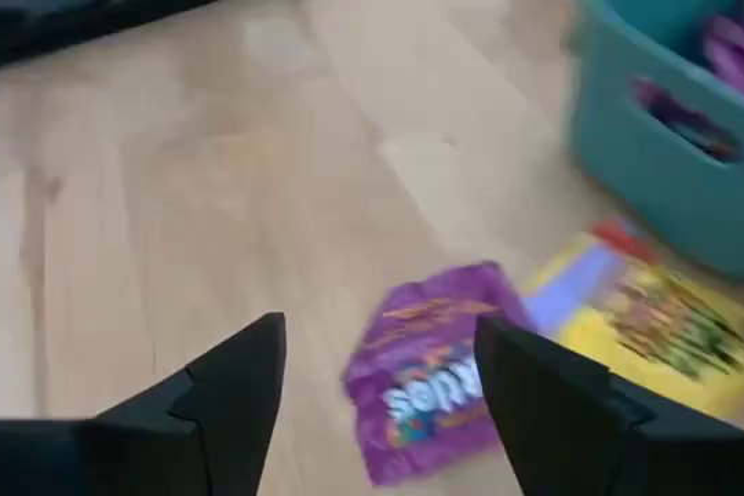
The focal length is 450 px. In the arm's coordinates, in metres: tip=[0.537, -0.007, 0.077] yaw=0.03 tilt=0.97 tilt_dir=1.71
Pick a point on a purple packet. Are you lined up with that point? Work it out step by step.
Purple packet: pixel (434, 371)
Going straight down, the gripper lands at: (399, 405)
Error right in the image ≈ 0.014 m
Error up in the image ≈ 0.013 m
Image right, in the arm's axes = (cos(yaw), sin(yaw)) = (cos(0.03), sin(0.03)) = (1.000, 0.030)
Image up, in the arm's axes = (-sin(yaw), cos(yaw)) = (-0.030, 1.000)
Move = error right × image right + error up × image up = 0.014 × (1.000, 0.030) + 0.013 × (-0.030, 1.000) = (0.014, 0.013) m
Goal = tip + move = (0.537, -0.007) + (0.014, 0.013) = (0.551, 0.006) m
Distance to move = √(0.014² + 0.013²) = 0.019 m
Lined up (within 0.02 m)? 0.019 < 0.02, so yes
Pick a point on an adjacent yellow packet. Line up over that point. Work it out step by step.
Adjacent yellow packet: pixel (649, 328)
Going straight down, the gripper lands at: (399, 405)
Error right in the image ≈ 0.096 m
Error up in the image ≈ 0.024 m
Image right, in the arm's axes = (cos(yaw), sin(yaw)) = (cos(0.03), sin(0.03)) = (1.000, 0.030)
Image up, in the arm's axes = (-sin(yaw), cos(yaw)) = (-0.030, 1.000)
Move = error right × image right + error up × image up = 0.096 × (1.000, 0.030) + 0.024 × (-0.030, 1.000) = (0.095, 0.027) m
Goal = tip + move = (0.537, -0.007) + (0.095, 0.027) = (0.632, 0.020) m
Distance to move = √(0.095² + 0.027²) = 0.099 m
Lined up to begin with (within 0.02 m)? 0.099 ≥ 0.02, so no
